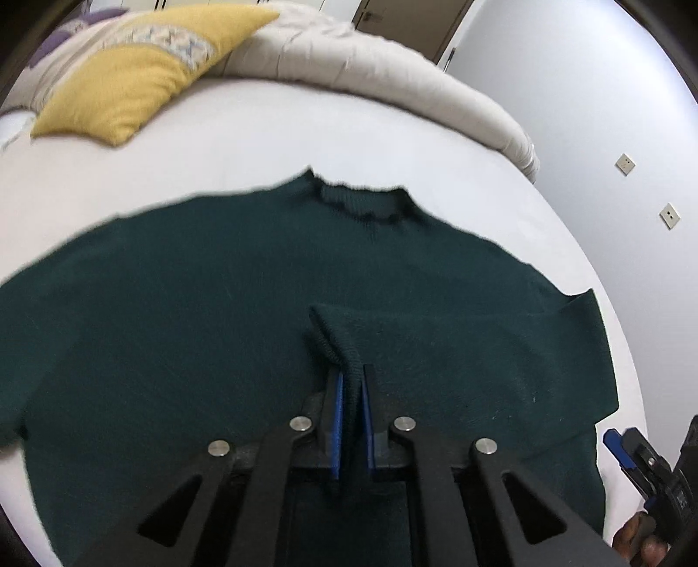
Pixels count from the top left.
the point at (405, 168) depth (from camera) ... 12.4 inches
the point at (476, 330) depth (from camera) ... 7.0 inches
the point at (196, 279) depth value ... 5.3 inches
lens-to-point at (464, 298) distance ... 7.6 inches
